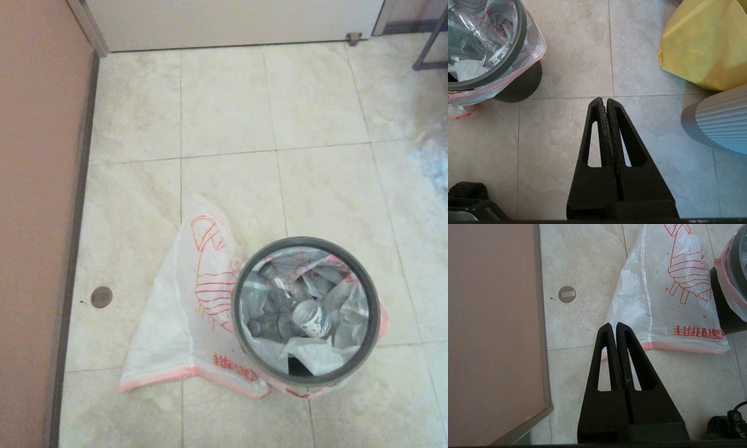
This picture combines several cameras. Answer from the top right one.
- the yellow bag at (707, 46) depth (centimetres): 50
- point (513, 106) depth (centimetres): 63
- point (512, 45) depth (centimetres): 38
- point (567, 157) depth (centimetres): 61
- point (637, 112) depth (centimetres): 64
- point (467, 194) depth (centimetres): 50
